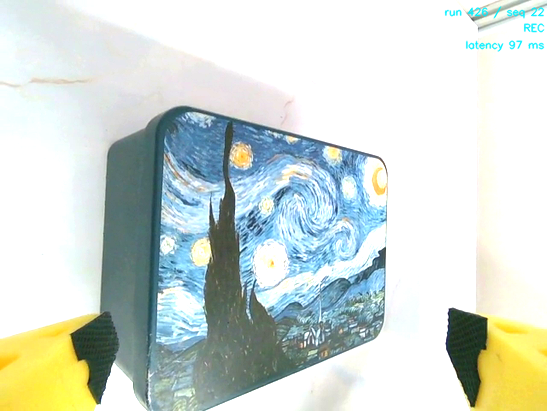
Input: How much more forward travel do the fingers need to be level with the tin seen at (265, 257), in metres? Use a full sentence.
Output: Moving straight along its axis, the tool tip reaches the level of the tin seen at (265, 257) after 0.069m.
